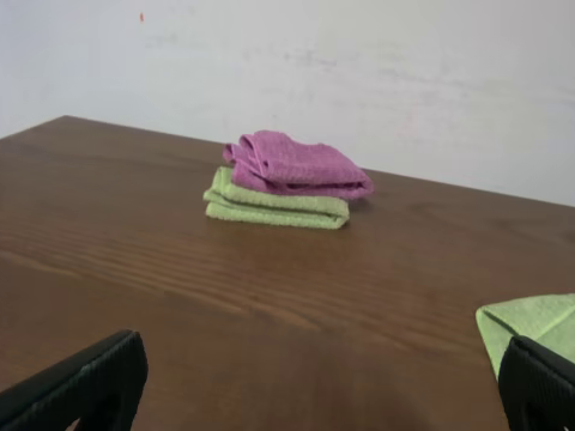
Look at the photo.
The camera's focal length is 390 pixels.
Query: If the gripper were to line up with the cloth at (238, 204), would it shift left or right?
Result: left
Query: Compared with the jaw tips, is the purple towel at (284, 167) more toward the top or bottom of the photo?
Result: top
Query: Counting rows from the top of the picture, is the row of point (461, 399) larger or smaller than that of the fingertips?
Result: larger
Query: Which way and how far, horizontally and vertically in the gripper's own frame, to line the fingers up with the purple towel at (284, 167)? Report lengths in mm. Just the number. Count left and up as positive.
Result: +39, -65
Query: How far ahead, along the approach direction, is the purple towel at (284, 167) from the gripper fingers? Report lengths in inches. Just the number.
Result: 13.0
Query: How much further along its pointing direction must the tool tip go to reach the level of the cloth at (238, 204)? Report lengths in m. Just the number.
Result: 0.327
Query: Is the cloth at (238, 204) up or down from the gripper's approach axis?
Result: down
